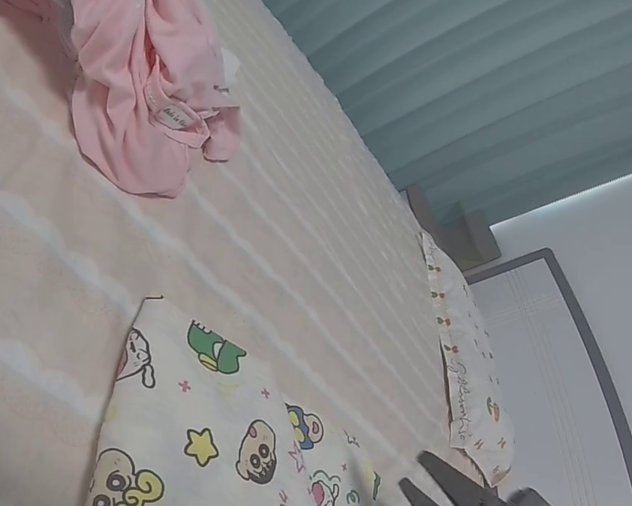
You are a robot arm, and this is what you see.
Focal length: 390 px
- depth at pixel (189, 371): 8.9 inches.
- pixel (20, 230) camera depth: 7.8 inches.
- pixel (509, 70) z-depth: 55.9 inches.
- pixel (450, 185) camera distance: 70.4 inches.
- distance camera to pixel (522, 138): 62.9 inches.
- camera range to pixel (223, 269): 13.8 inches.
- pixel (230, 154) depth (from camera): 17.5 inches.
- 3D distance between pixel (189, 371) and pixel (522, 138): 69.4 inches.
